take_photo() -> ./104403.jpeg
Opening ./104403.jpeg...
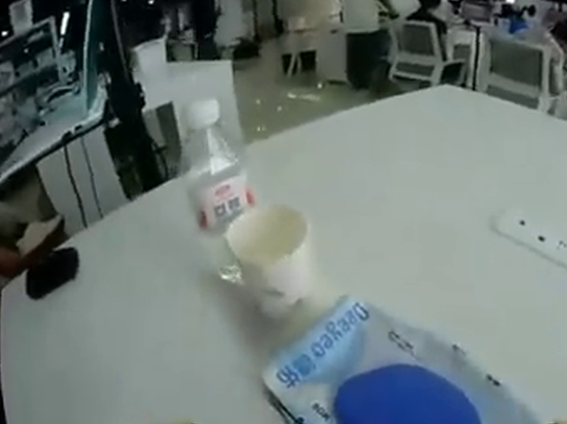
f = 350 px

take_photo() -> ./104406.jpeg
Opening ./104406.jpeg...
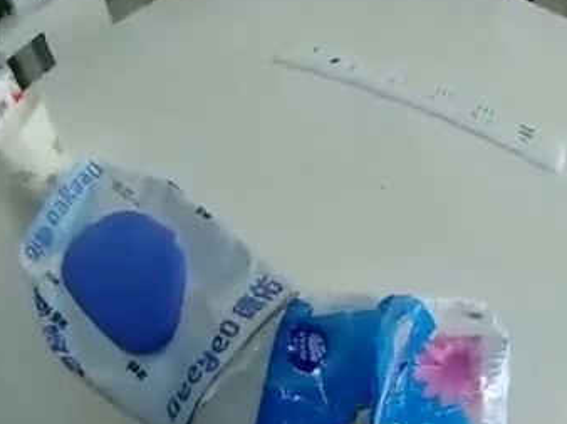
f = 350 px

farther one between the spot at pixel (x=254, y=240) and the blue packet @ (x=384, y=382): the spot at pixel (x=254, y=240)
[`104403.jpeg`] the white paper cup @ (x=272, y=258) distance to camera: 26 cm
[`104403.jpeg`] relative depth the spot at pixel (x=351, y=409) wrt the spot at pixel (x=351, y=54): -325 cm
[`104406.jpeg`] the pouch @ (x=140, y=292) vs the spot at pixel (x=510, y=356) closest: the spot at pixel (x=510, y=356)
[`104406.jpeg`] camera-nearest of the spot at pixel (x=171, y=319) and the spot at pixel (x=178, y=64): the spot at pixel (x=171, y=319)
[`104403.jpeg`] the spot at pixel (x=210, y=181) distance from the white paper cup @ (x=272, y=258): 9 cm
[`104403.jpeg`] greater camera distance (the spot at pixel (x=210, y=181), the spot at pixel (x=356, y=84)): the spot at pixel (x=356, y=84)
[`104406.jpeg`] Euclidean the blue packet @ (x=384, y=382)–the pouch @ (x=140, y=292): 15 cm
